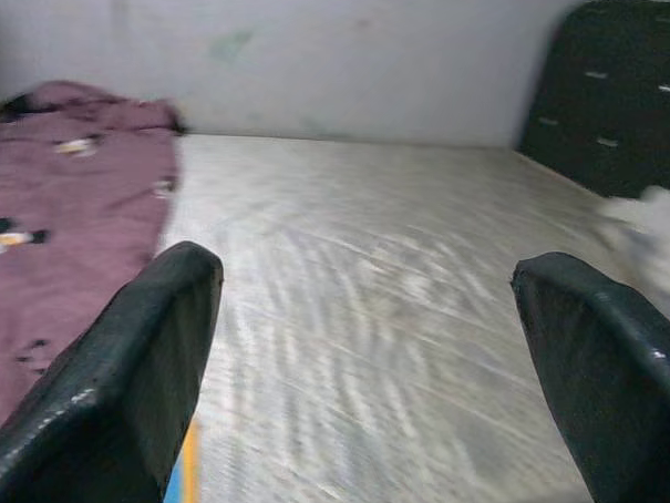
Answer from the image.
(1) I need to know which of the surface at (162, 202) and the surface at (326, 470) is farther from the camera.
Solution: In this photo, of the surface at (162, 202) and the surface at (326, 470), the more distant one is the surface at (162, 202).
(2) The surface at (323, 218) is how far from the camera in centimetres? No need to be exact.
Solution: The distance from the camera to the surface at (323, 218) comes out to 100 centimetres.
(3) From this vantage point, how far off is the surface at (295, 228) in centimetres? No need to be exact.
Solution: The depth of the surface at (295, 228) is 94 centimetres.
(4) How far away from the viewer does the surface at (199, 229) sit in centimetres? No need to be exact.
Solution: The camera depth at the surface at (199, 229) is 90 centimetres.
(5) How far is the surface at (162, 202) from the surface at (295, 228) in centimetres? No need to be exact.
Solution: The Euclidean distance from the surface at (162, 202) to the surface at (295, 228) measures 29 centimetres.
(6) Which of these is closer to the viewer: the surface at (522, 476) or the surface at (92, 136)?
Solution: In this photo, of the surface at (522, 476) and the surface at (92, 136), the one closer to the camera is the surface at (522, 476).
